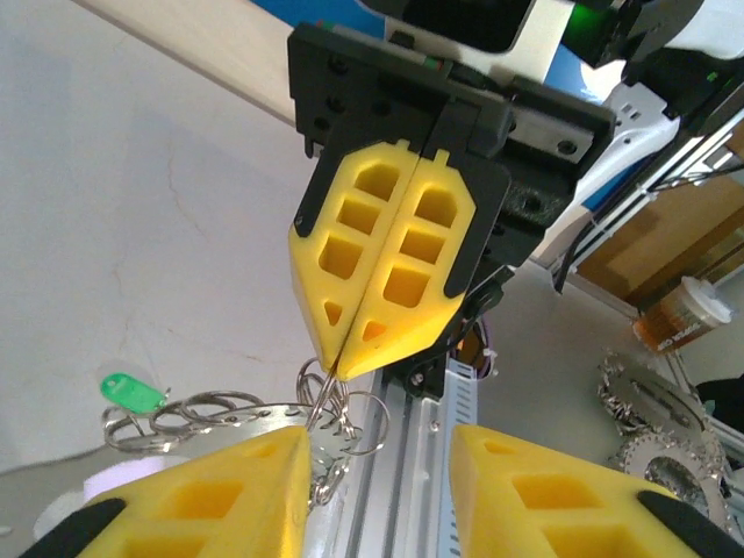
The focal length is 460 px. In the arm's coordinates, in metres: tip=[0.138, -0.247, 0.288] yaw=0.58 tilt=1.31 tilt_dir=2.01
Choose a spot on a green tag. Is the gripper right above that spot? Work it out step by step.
Green tag: at (129, 388)
Spot straight below the gripper: below the picture
Gap right in the picture ≈ -0.079 m
Gap up in the picture ≈ 0.156 m
Picture right, in the arm's axes = (cos(yaw), sin(yaw)) = (cos(0.58), sin(0.58)) = (0.836, 0.548)
Picture up, in the arm's axes = (-sin(yaw), cos(yaw)) = (-0.548, 0.836)
Move = gap right * picture right + gap up * picture up = -0.079 * (0.836, 0.548) + 0.156 * (-0.548, 0.836) = (-0.152, 0.087) m
Goal = tip + move = (0.138, -0.247) + (-0.152, 0.087) = (-0.014, -0.160) m
Distance to move = sqrt((-0.152)^2 + 0.087^2) = 0.175 m
Lined up (within 0.02 m)? 0.175 >= 0.02, so no
